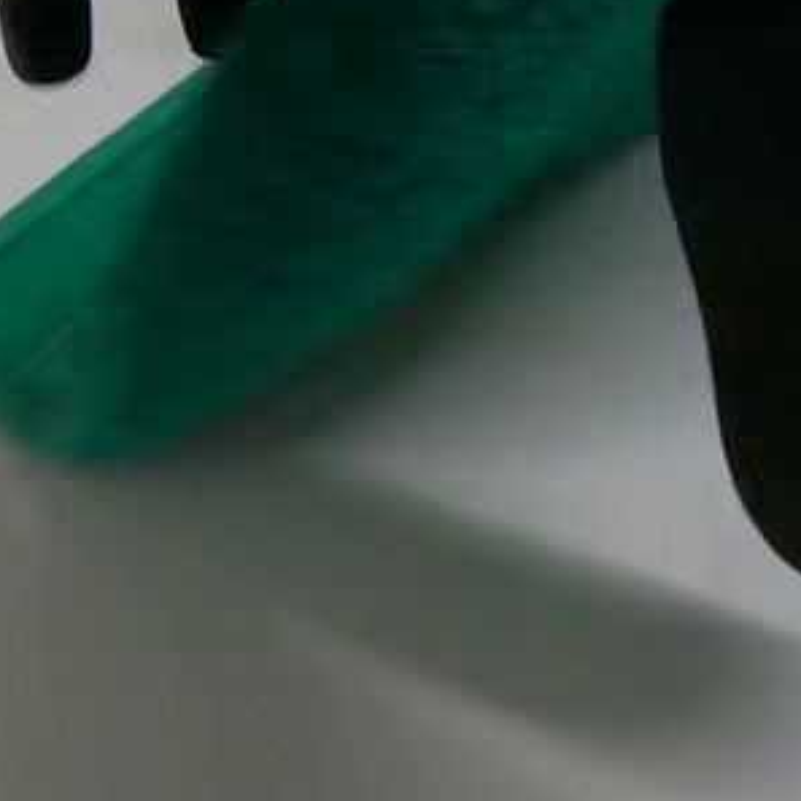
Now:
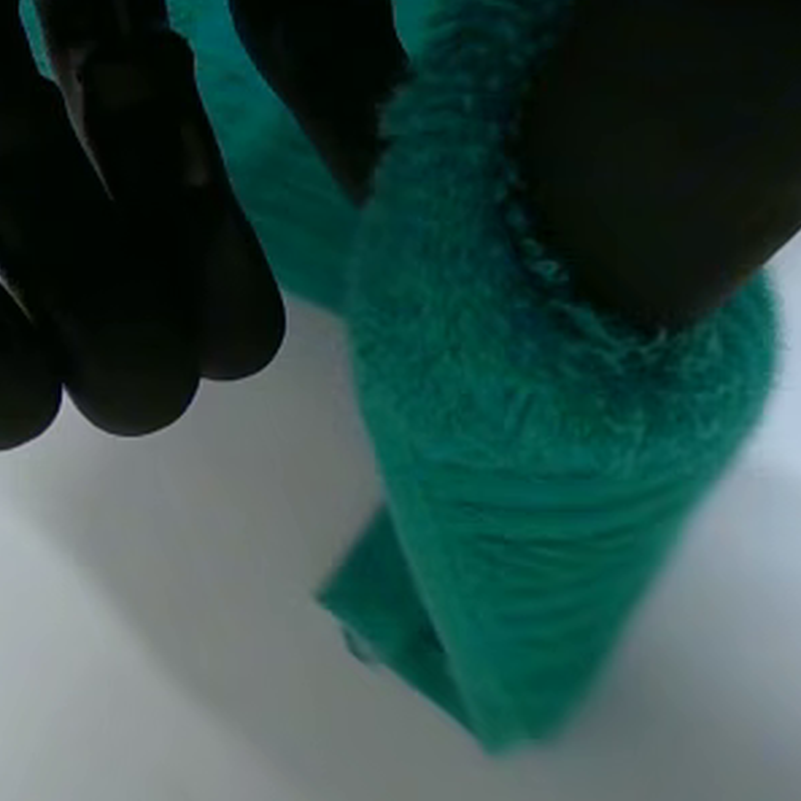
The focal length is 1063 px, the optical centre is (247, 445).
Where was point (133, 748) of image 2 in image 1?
out of view
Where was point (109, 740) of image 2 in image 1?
out of view
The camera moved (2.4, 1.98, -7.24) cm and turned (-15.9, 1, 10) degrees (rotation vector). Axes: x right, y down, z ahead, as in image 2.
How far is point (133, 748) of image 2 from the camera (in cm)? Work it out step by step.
Same point in image 1: out of view, so can't triangulate
Estimated depth ≈ 17.9 cm
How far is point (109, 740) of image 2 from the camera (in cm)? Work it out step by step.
Same point in image 1: out of view, so can't triangulate
Estimated depth ≈ 18.2 cm
